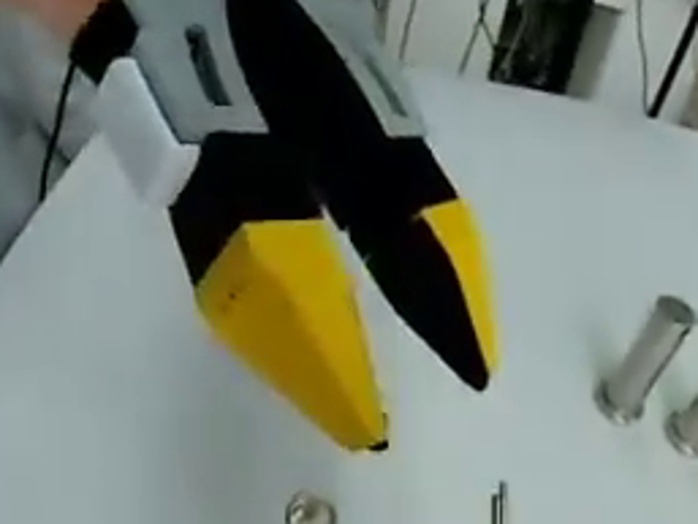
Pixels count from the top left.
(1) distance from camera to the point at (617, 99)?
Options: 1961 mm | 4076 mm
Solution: 1961 mm
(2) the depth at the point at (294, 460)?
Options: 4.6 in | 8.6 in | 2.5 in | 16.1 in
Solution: 8.6 in
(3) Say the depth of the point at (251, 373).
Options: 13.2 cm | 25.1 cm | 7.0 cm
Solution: 25.1 cm
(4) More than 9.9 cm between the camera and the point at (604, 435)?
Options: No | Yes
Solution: Yes
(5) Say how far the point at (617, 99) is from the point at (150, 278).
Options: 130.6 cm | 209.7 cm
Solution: 209.7 cm
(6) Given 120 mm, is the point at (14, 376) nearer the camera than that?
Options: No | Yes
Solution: No
